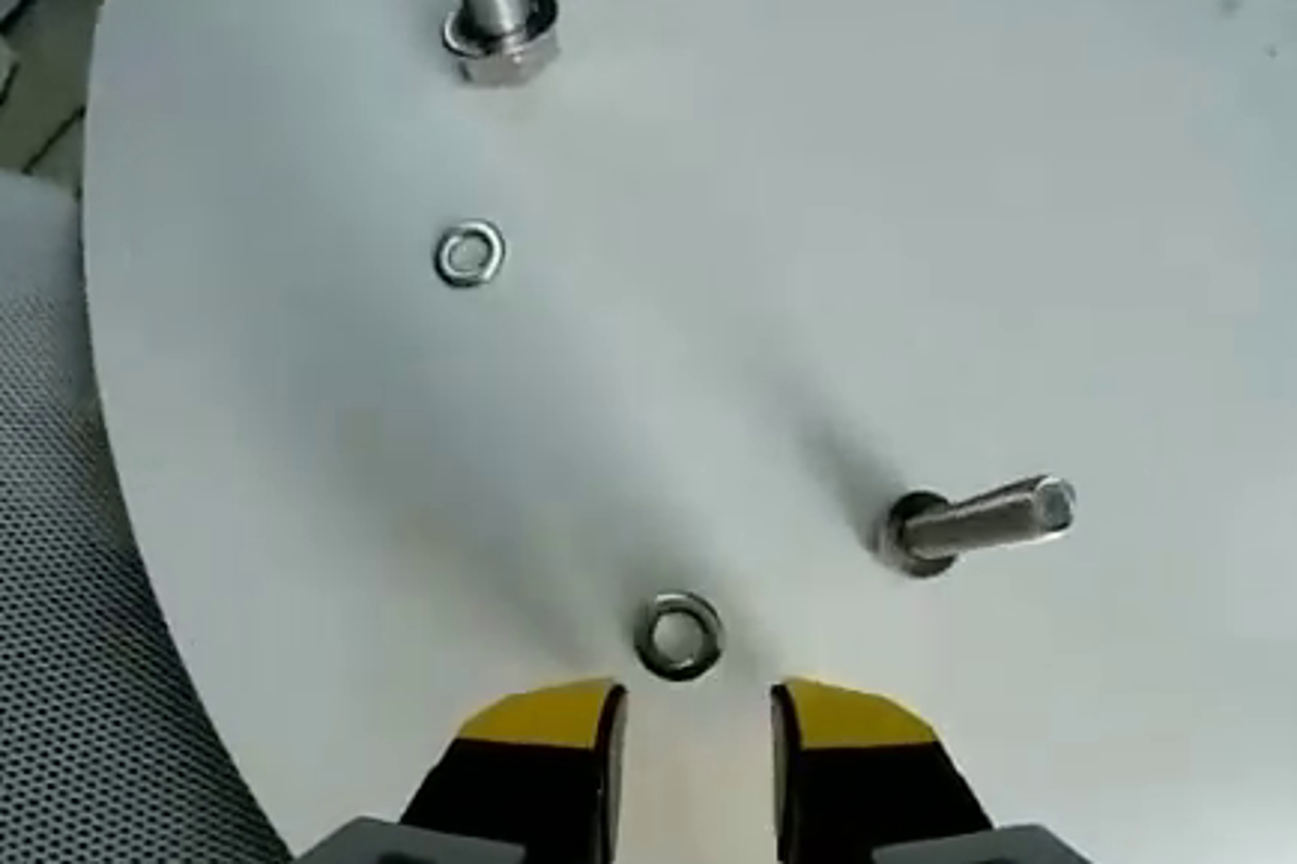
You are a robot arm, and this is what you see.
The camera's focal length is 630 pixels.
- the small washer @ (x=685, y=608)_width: 0.018 m
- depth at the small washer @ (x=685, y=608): 0.130 m
